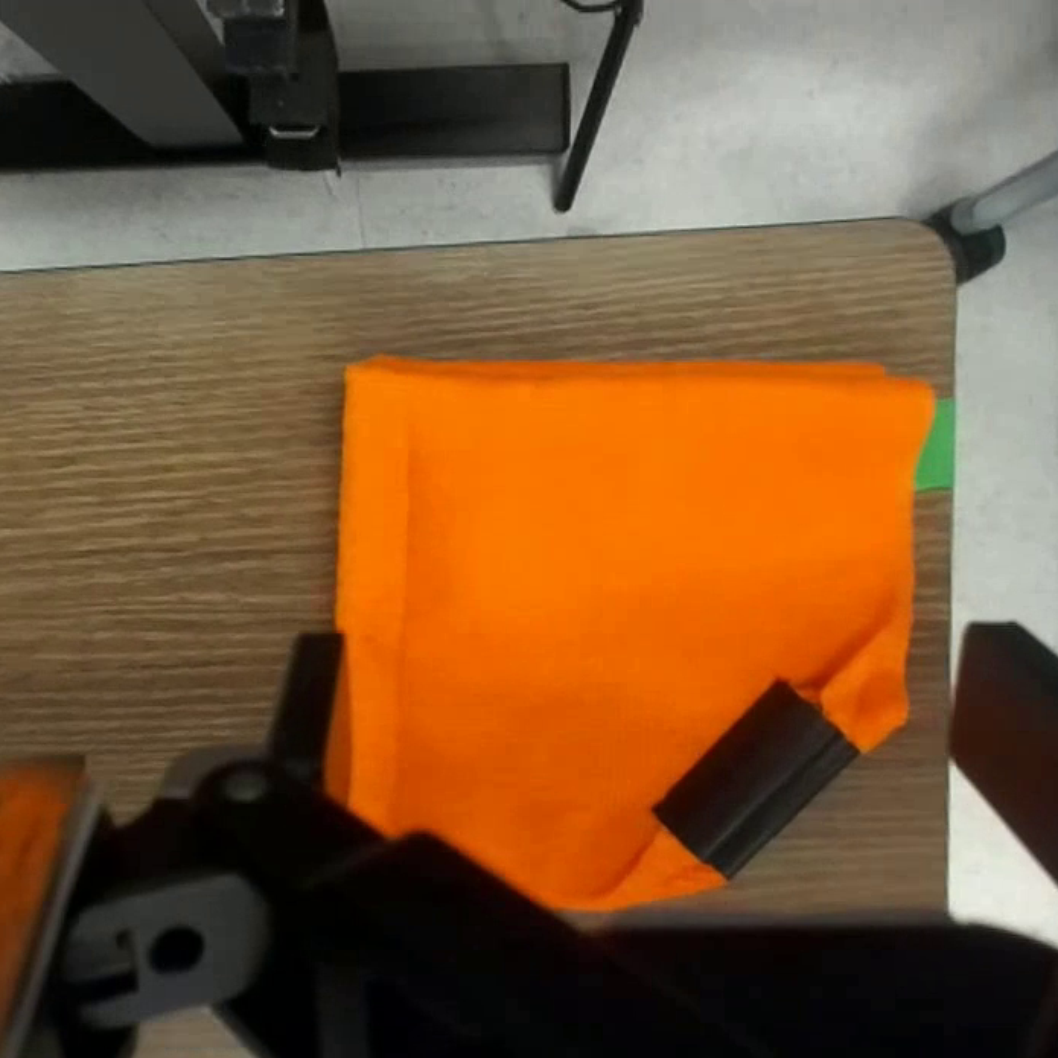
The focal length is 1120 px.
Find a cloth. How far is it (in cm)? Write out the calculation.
Pixel: (629, 522)
Opposite edges: (337, 616), (905, 645)
Size in pixels = sqrt((905 - 337)**2 + (645 - 616)**2) = 569 px
Physical size ~ 15.7 cm
Distance = focal length * physical size / size in pixels = 1120 * 15.7 / 569 = 30.9 cm
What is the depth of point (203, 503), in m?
0.306
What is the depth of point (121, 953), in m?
0.111
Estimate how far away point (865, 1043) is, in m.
0.083
